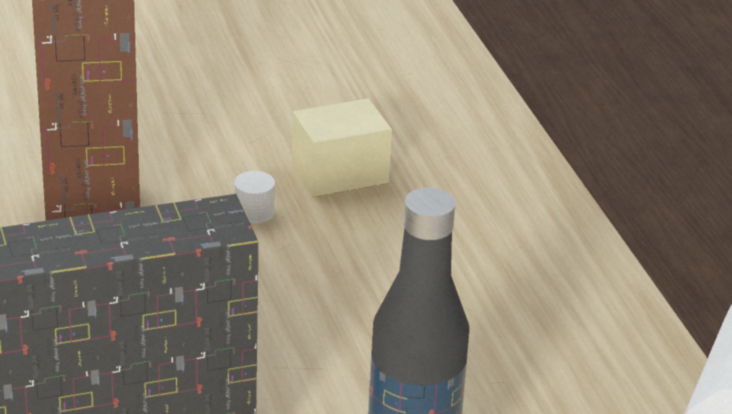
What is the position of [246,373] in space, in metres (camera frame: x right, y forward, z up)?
(-0.076, 1.256, -0.106)

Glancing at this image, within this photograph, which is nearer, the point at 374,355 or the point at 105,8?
the point at 374,355

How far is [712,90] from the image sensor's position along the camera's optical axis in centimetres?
304.5

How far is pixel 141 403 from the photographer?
4.078 ft

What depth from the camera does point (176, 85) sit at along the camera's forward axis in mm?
1710

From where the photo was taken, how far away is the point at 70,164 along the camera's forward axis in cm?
147.8

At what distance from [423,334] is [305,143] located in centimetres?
40.5

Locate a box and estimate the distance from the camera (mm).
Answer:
(341, 147), 1560 mm

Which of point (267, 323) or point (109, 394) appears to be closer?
point (109, 394)

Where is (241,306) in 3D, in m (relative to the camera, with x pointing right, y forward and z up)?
(-0.077, 1.224, -0.062)

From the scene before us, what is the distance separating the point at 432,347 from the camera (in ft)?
3.92

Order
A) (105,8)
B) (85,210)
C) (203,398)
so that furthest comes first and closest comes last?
(85,210), (105,8), (203,398)

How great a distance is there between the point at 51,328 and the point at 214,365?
0.11m

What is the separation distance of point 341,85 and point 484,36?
146.0 cm

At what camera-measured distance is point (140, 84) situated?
1.71m

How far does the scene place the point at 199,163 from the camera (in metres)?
1.61

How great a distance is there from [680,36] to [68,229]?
83.33 inches

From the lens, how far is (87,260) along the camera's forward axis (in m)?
1.18
